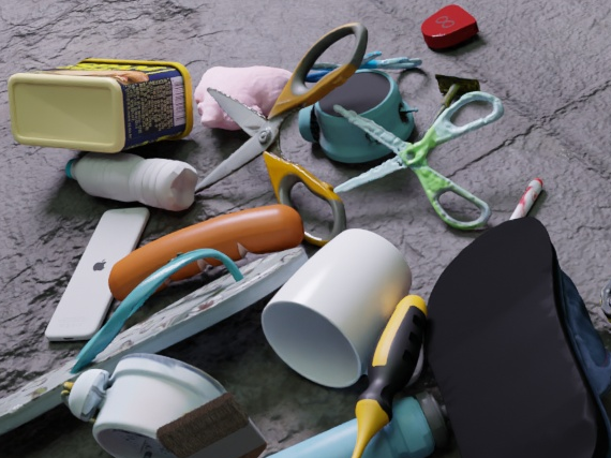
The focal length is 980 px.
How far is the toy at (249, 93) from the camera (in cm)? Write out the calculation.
Opposite edges: (193, 93), (282, 90)
Real size ≈ 8.6 cm
Size in pixels = √((282 - 193)² + (93 - 90)²) = 89 px
Distance from the camera = focal length · real size / size in pixels = 980 · 8.6 / 89 = 94.7 cm
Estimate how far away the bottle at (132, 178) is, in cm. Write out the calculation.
Opposite edges: (66, 166), (195, 189)
Real size ≈ 12.0 cm
Size in pixels = √((195 - 66)² + (189 - 166)²) = 131 px
Distance from the camera = focal length · real size / size in pixels = 980 · 12.0 / 131 = 89.8 cm
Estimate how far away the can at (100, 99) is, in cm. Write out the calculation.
Opposite edges: (8, 103), (193, 103)
Real size ≈ 17.5 cm
Size in pixels = 193 - 8 = 185 px
Distance from the camera = focal length · real size / size in pixels = 980 · 17.5 / 185 = 92.7 cm
